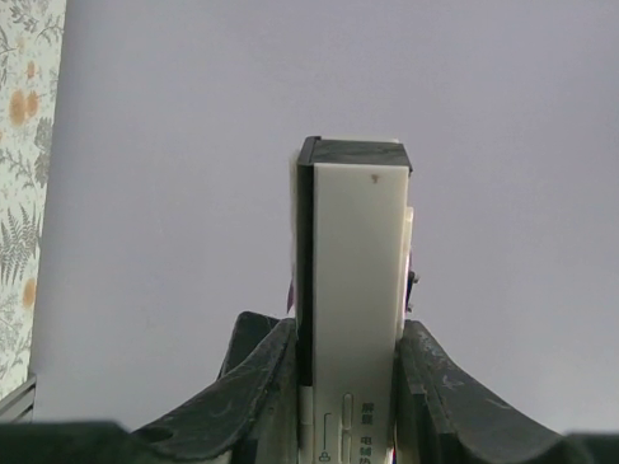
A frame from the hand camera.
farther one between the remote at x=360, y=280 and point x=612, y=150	point x=612, y=150
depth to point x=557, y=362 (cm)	86.7
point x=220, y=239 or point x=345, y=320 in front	point x=345, y=320
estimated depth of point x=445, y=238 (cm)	84.3
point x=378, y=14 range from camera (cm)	82.0
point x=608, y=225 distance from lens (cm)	86.4
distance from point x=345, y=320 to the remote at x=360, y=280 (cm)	1.0
